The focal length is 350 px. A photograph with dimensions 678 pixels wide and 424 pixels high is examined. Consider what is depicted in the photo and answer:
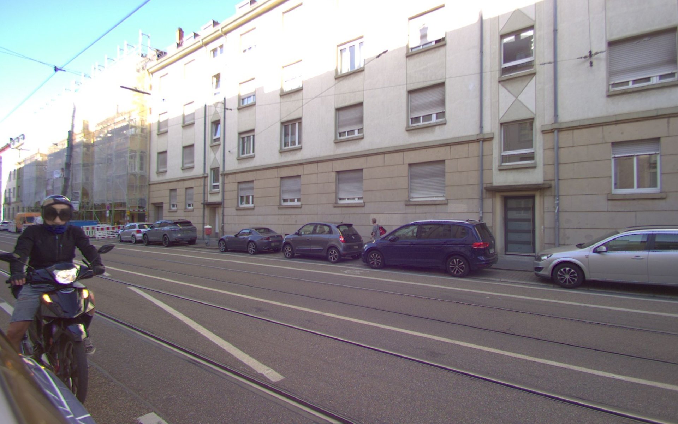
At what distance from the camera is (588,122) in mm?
11598

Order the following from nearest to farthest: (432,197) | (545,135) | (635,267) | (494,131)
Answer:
1. (635,267)
2. (545,135)
3. (494,131)
4. (432,197)

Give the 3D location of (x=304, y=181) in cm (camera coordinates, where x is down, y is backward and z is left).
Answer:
(-158, -1951, 159)

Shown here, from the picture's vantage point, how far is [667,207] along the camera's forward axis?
1044 cm

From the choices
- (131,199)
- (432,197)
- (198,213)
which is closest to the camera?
(432,197)

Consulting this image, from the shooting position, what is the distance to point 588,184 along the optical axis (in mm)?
11618

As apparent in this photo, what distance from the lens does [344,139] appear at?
1780cm

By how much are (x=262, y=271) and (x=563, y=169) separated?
10597mm

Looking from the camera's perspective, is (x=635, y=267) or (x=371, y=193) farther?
(x=371, y=193)

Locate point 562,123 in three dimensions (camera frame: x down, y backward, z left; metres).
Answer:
(-2.91, -12.01, -7.80)

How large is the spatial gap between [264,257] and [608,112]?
13.8 metres

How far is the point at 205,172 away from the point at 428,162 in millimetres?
17144

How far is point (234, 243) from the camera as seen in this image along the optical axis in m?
17.2

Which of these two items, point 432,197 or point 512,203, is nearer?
point 512,203

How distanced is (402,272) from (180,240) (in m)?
15.2

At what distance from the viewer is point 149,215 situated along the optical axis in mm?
31015

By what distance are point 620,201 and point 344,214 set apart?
35.4 ft

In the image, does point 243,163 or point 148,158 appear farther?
point 148,158

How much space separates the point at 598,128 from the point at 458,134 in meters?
4.59

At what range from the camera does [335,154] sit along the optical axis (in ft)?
60.0

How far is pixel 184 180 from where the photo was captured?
27.4 metres

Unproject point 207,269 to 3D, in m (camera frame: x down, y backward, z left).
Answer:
(1.77, -11.05, 3.96)

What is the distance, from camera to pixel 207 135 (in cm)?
2579
